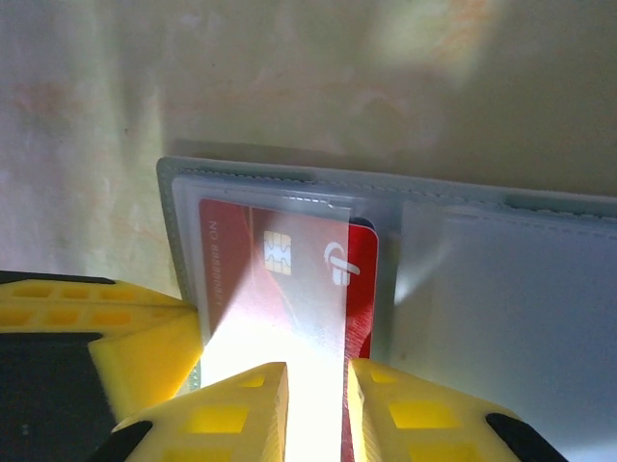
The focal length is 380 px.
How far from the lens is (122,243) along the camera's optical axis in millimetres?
158

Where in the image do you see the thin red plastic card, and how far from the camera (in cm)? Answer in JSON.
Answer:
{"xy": [280, 255], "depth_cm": 9.8}

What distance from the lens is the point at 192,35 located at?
0.109m

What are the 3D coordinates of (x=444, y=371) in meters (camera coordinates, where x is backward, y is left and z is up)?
(-0.086, -0.031, -0.032)

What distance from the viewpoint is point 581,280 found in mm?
68

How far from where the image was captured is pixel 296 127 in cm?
9.7

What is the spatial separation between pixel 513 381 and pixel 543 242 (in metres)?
0.031

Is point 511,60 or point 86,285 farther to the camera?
point 86,285

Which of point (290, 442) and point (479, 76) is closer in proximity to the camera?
point (479, 76)

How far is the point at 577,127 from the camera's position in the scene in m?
0.066

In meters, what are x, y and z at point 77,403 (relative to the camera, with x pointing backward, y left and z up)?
(-0.094, 0.059, -0.044)

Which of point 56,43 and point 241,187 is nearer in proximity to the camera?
point 241,187

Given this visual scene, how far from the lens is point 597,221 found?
6.6 cm

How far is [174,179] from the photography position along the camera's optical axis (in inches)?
4.72

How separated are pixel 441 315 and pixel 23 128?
20.8cm

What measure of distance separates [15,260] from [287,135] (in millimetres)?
227

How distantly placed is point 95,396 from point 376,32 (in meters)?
0.111

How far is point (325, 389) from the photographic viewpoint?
103 mm
